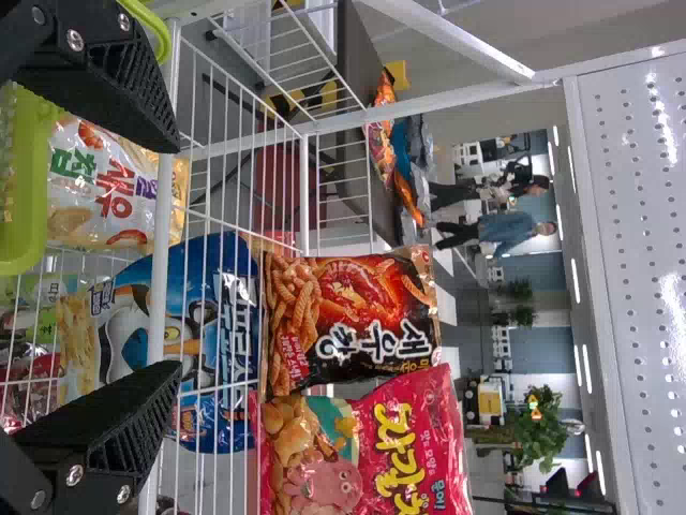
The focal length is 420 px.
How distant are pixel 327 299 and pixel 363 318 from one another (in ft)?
0.146

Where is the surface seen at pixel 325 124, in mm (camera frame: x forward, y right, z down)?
(601, -32, -185)

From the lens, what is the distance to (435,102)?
1.781ft

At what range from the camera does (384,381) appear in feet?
1.540

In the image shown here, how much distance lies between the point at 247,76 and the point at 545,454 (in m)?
7.100

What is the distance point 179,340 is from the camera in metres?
0.506

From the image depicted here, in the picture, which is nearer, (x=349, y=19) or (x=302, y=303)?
(x=302, y=303)

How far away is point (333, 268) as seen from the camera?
0.479 m

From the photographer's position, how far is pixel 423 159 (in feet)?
5.975

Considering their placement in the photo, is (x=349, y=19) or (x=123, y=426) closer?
(x=123, y=426)

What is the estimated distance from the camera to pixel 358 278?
474 mm

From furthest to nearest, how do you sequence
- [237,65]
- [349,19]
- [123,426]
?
1. [237,65]
2. [349,19]
3. [123,426]

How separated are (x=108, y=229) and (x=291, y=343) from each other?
0.291 meters

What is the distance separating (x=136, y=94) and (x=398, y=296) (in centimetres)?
38.6

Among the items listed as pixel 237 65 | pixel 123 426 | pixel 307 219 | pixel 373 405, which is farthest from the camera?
pixel 237 65

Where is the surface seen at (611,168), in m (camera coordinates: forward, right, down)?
(0.457, 0.287, -0.094)

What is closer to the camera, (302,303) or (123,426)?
(123,426)

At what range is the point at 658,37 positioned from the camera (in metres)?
1.732

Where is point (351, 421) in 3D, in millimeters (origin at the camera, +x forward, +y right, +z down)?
(434, 3, 171)

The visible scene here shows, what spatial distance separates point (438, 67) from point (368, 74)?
0.606 meters

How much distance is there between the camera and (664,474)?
39.3cm

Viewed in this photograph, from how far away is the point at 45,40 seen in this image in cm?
9.4

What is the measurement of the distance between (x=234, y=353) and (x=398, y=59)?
1.857m
